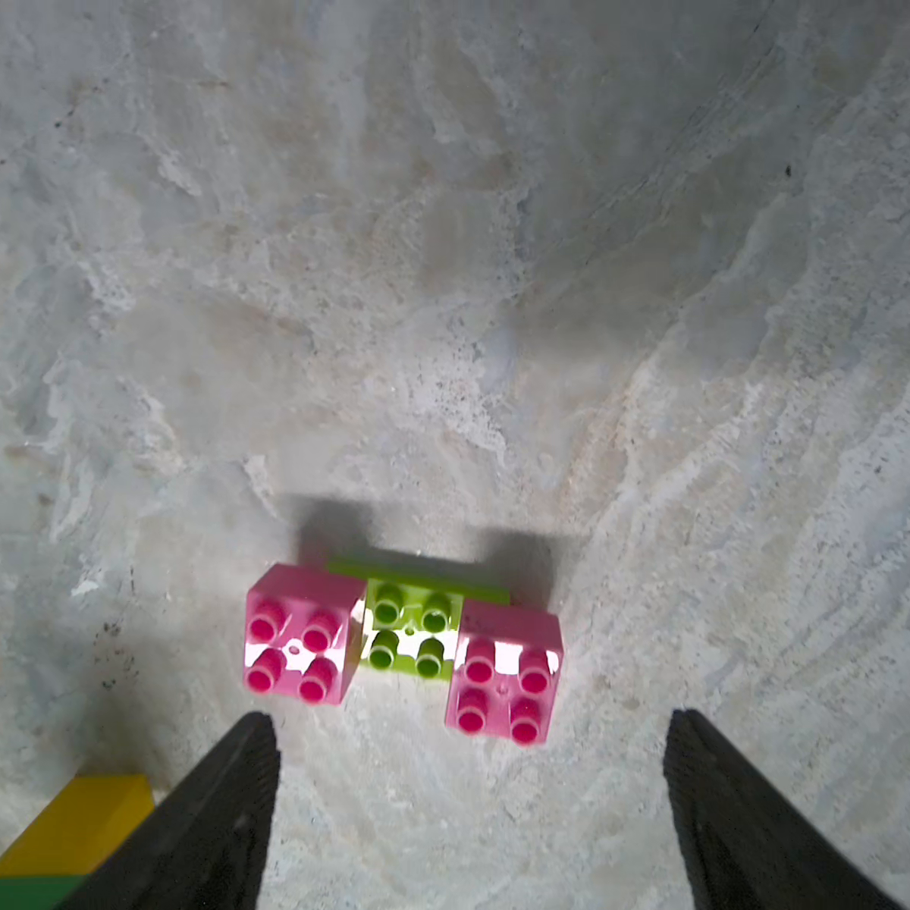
You're trying to reach the pink brick at x=301, y=617. Move left or right?
left
Still short of the pink brick at x=301, y=617 after the jaws advance 70 mm straight ahead?
no
